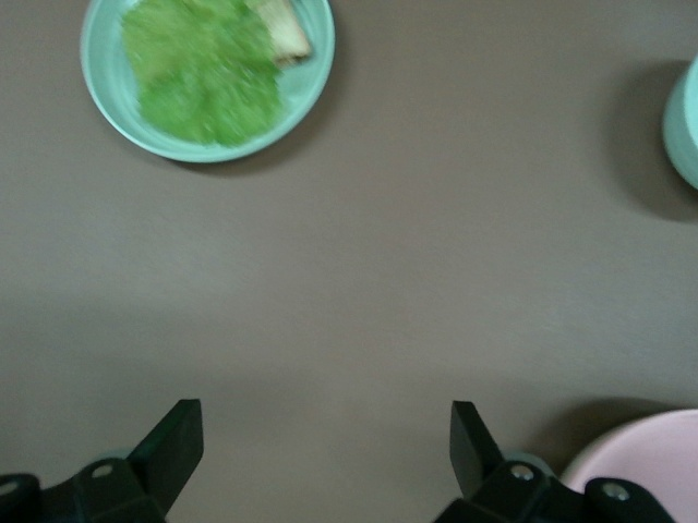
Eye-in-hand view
1. Tell me the gap between the fingertips and the blue plate near column 107, row 71.
334 mm.
